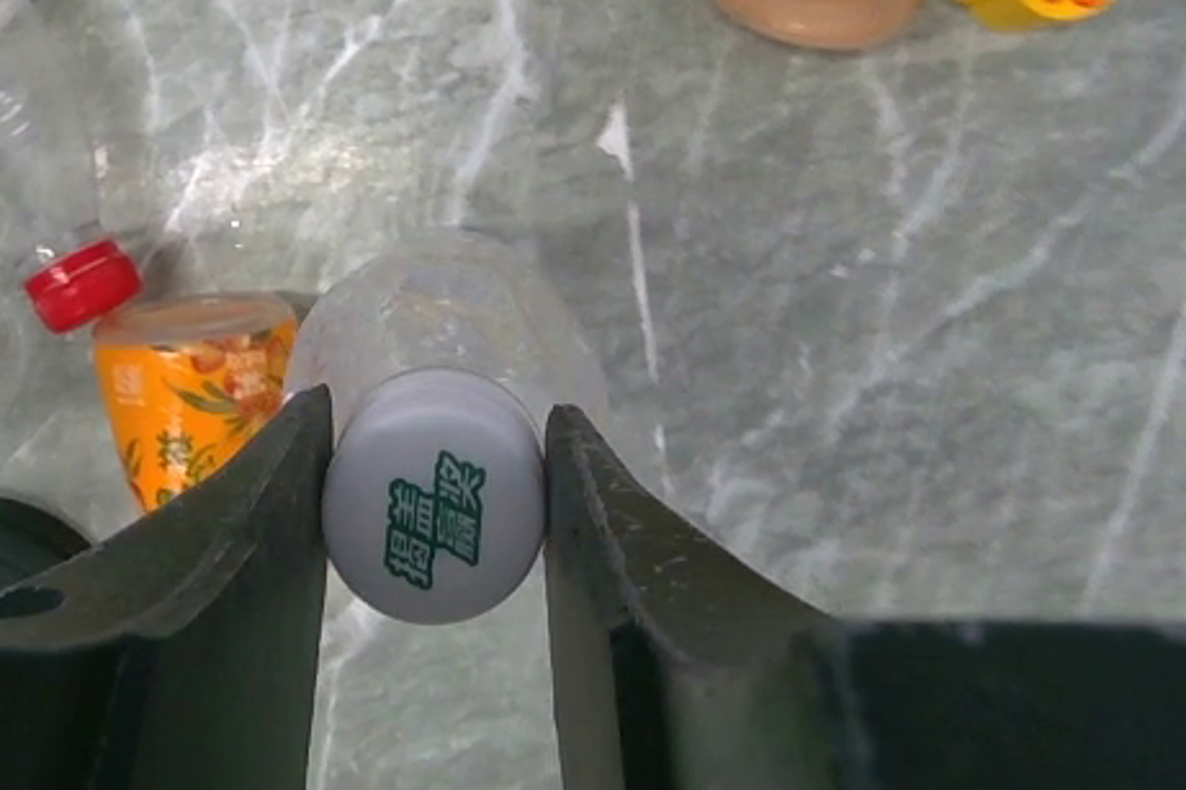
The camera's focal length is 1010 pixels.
If the red cap seen at (88, 281) is towed to the left on screen, is it being pulled toward the white cap seen at (430, 500)?
Answer: no
If this photo were rotated 180 degrees, which would then sit nearer the top edge, the white cap seen at (430, 500) or the red cap seen at (88, 281)?
Answer: the white cap
To start with the rightmost of the two items in the image, which should the arm pick up, the white cap seen at (430, 500) or the red cap seen at (88, 281)?
Answer: the white cap
If the photo is trimmed a little at a time from the top, which of the red cap seen at (88, 281) or the white cap seen at (430, 500) gets cut off first?
Answer: the red cap
